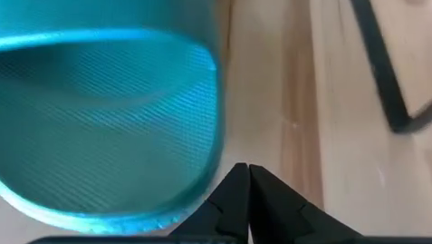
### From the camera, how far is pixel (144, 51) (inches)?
I'd say 5.2 in.

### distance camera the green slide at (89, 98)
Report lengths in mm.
That's 123 mm.

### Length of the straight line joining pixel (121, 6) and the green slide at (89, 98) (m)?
I get 0.041 m.

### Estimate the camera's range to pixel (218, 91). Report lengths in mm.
That's 126 mm.

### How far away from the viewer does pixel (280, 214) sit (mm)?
66 mm, roughly.

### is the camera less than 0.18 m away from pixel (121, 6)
yep

